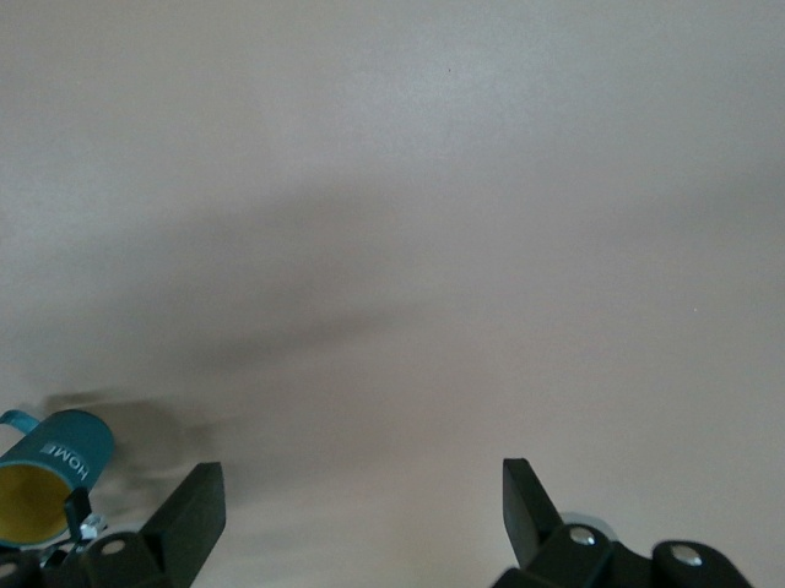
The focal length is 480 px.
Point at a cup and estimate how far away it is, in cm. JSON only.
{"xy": [53, 475], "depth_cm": 40.8}
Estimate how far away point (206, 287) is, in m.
0.444
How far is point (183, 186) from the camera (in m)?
0.415
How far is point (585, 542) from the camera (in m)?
0.101
